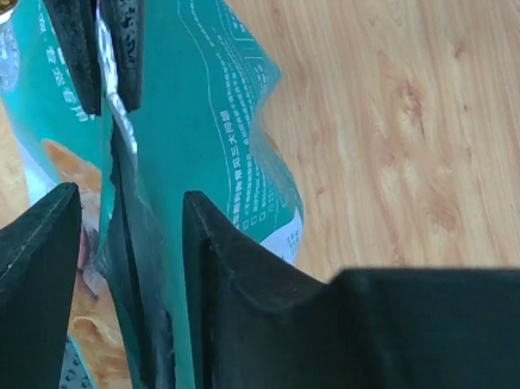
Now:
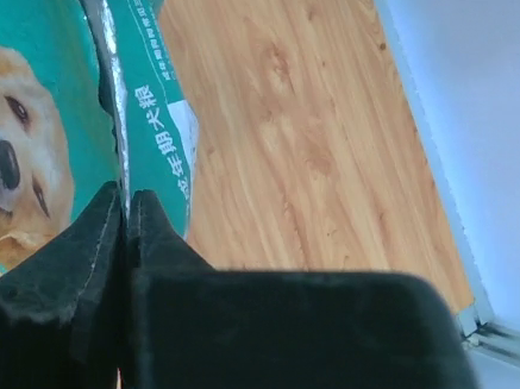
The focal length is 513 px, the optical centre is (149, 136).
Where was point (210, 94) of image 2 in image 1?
[327, 132]
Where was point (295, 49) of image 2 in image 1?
[433, 89]
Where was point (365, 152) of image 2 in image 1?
[501, 211]
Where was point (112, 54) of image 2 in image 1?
hidden
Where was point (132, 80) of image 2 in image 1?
hidden
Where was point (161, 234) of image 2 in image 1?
on the gripper
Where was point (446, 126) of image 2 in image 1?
out of view
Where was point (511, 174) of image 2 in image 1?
out of view
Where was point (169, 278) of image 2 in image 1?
on the gripper
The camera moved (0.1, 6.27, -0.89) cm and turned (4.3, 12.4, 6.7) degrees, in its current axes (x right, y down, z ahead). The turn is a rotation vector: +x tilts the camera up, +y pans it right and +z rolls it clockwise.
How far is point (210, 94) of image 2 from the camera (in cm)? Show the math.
Same point in image 1: (327, 132)
Lens distortion: small
With the camera's turn undone = (327, 132) rotated by (-4.3, -12.4, -6.7) degrees = (210, 156)
Disparity in y = 156 − 94 = 62 px
Pixels from centre = 156 − 136 = 20 px
Depth = (focal length × move down − pixels from centre × move ahead) / disparity = (513 × 6.27 − 20 × (-0.89)) / 62 = (3216.51 − (-17.8)) / 62 = 3234.31 / 62 = 52.2 cm
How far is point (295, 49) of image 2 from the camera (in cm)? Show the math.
Same point in image 1: (433, 89)
Lens distortion: small
With the camera's turn undone = (433, 89) rotated by (-4.3, -12.4, -6.7) degrees = (296, 106)
Disparity in y = 106 − 49 = 57 px
Pixels from centre = 106 − 136 = -30 px
Depth = (focal length × move down − pixels from centre × move ahead) / disparity = (513 × 6.27 − (-30) × (-0.89)) / 57 = (3216.51 − 26.7) / 57 = 3189.81 / 57 = 56.0 cm
